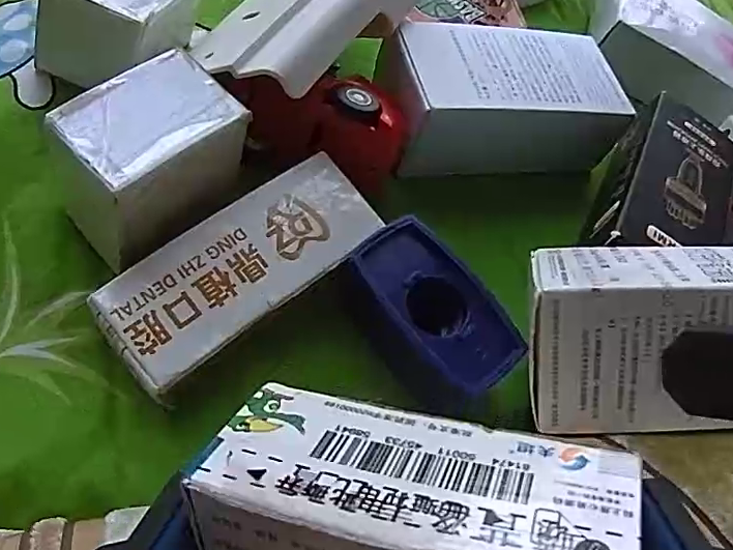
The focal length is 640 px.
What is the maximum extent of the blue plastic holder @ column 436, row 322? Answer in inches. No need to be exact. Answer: The maximum extent of the blue plastic holder @ column 436, row 322 is roughly 2 inches.
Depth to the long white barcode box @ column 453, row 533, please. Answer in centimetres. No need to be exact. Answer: Measured from the camera, the long white barcode box @ column 453, row 533 is 9 centimetres away.
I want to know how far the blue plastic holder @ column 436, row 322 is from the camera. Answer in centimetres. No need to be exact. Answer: The distance between the lens and the blue plastic holder @ column 436, row 322 is 17 centimetres.
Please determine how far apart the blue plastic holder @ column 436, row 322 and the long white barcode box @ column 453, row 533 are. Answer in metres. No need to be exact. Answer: A string stretched from the blue plastic holder @ column 436, row 322 to the long white barcode box @ column 453, row 533 would measure 0.08 metres.
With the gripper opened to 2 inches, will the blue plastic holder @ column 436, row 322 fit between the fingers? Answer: yes
